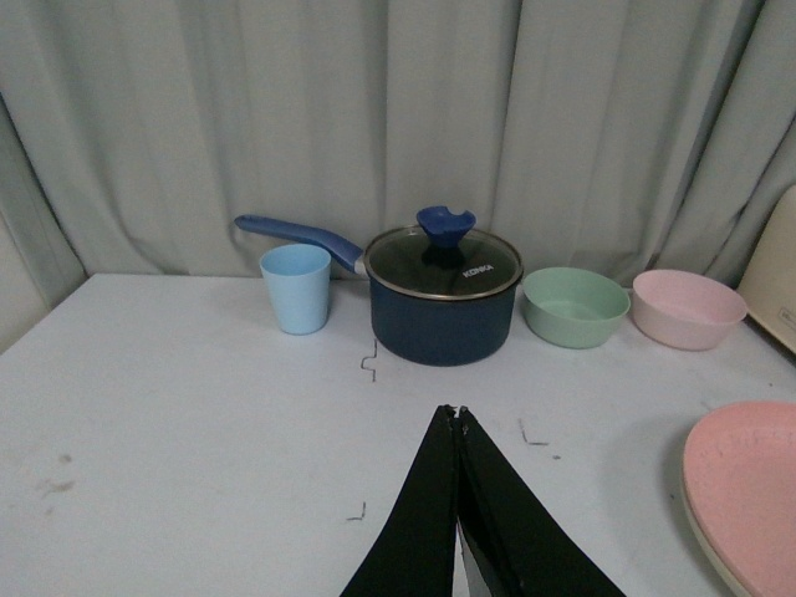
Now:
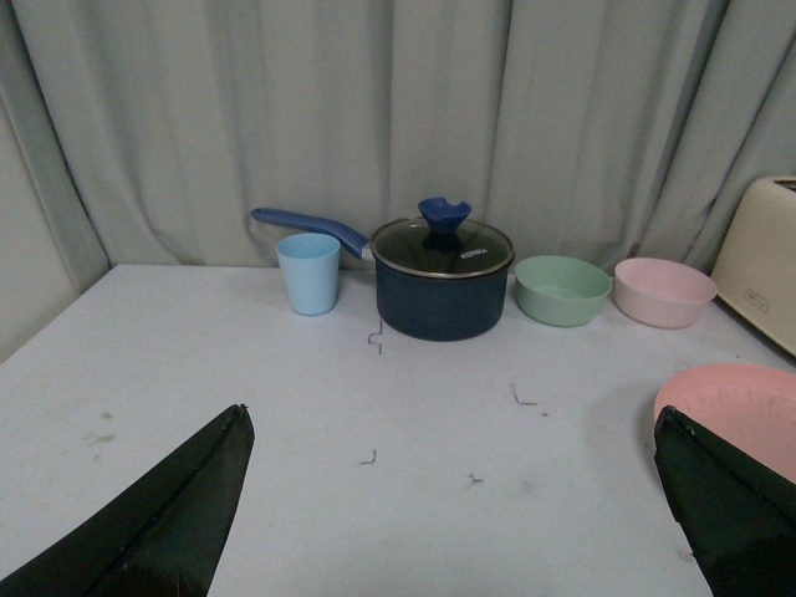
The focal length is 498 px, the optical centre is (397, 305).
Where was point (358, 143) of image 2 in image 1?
[351, 145]
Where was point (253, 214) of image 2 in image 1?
[236, 222]
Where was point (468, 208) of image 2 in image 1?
[472, 219]
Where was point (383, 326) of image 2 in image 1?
[378, 347]
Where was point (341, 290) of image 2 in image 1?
[333, 304]
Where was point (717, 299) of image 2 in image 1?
[747, 318]
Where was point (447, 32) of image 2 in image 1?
[449, 21]
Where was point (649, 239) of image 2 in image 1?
[671, 248]
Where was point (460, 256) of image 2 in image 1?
[463, 274]
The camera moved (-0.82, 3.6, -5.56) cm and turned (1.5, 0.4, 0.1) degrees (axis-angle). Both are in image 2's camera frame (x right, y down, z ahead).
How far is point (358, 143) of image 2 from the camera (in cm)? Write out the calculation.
Match in image 1: (351, 145)
Lens distortion: small
Corrected for the turn = (351, 145) rotated by (-1.5, -0.4, -0.1) degrees = (348, 159)
Parallax in y = 159 - 143 = 16 px
Pixels from centre = 159 - 305 = -146 px
Depth = (focal length * move down - pixels from centre * move ahead) / parallax = (498 * 3.6 - (-146) * (-5.56)) / 16 = (1792.8 - 811.76) / 16 = 981.04 / 16 = 61.3 cm
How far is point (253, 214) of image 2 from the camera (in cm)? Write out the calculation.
Match in image 1: (236, 222)
Lens distortion: small
Corrected for the turn = (236, 222) rotated by (-1.5, -0.4, -0.1) degrees = (233, 235)
Parallax in y = 235 - 214 = 21 px
Pixels from centre = 235 - 305 = -70 px
Depth = (focal length * move down - pixels from centre * move ahead) / parallax = (498 * 3.6 - (-70) * (-5.56)) / 21 = (1792.8 - 389.2) / 21 = 1403.6 / 21 = 66.8 cm
